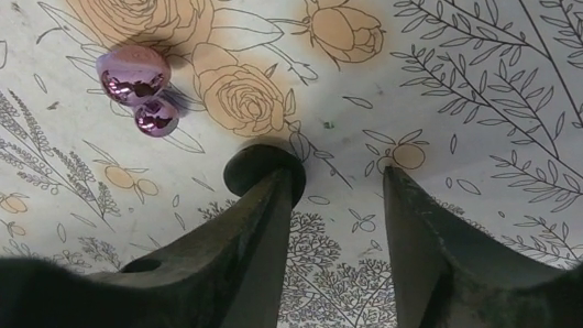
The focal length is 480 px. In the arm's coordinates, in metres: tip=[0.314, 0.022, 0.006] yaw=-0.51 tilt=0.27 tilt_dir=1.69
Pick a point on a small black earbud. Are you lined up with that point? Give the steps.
Small black earbud: at (255, 162)
Spot straight below the gripper: (338, 167)
Gap right in the picture: about -0.026 m
Gap up in the picture: about 0.004 m
Picture right, in the arm's axes = (cos(yaw), sin(yaw)) = (cos(-0.51), sin(-0.51)) = (0.873, -0.488)
Picture up, in the arm's axes = (-sin(yaw), cos(yaw)) = (0.488, 0.873)
Move = gap right * picture right + gap up * picture up = -0.026 * (0.873, -0.488) + 0.004 * (0.488, 0.873) = (-0.021, 0.016) m
New position = tip + move = (0.314, 0.022) + (-0.021, 0.016) = (0.293, 0.038) m
Distance to move = sqrt((-0.021)^2 + 0.016^2) = 0.026 m
Lined up (within 0.02 m)? 0.026 >= 0.02, so no
